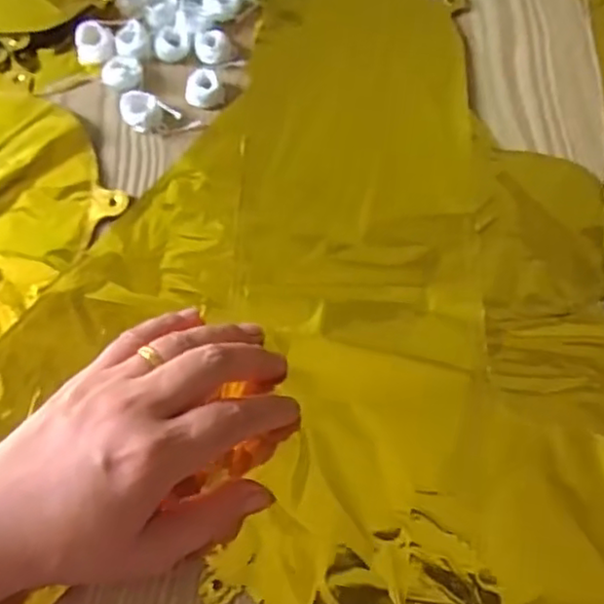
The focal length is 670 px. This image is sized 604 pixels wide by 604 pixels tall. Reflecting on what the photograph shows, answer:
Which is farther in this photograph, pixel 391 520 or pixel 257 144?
pixel 257 144

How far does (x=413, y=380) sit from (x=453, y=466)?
0.144 ft

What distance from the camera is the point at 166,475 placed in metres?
0.260

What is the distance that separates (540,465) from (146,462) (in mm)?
171

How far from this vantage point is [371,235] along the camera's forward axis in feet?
1.155

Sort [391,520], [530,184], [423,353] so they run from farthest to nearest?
[530,184] > [423,353] > [391,520]

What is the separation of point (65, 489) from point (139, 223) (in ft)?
0.514

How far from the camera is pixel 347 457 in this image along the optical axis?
30.7cm

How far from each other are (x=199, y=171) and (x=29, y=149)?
97mm

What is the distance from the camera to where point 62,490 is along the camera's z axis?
251 mm

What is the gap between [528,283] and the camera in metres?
0.337

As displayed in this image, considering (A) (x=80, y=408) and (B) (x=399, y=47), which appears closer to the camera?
(A) (x=80, y=408)

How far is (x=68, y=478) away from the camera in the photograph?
25.3 centimetres

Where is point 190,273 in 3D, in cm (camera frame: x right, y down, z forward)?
(-5.8, -1.5, 34.7)

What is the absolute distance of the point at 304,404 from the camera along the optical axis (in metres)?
0.321

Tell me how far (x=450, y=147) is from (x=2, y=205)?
0.246 metres

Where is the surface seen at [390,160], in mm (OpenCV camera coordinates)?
(48, -77, 368)

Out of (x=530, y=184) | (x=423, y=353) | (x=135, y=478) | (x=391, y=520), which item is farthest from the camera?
(x=530, y=184)

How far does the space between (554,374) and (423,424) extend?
0.067 meters

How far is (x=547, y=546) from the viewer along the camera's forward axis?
0.930ft

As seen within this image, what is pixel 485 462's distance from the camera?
0.984 ft

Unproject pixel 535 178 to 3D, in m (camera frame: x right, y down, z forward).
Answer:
(0.124, -0.065, 0.361)

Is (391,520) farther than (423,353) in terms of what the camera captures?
No
